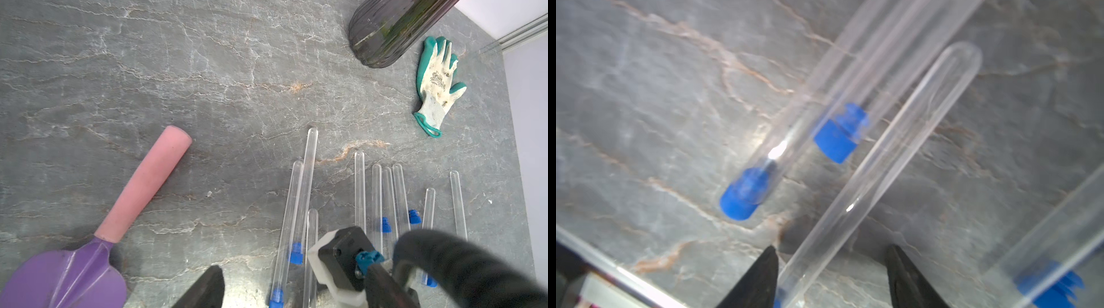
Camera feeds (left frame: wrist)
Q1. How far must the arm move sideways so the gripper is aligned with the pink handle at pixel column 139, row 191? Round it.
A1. From here, 13cm left.

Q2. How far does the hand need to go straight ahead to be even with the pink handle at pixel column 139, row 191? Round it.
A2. Roughly 8cm ahead of the tips.

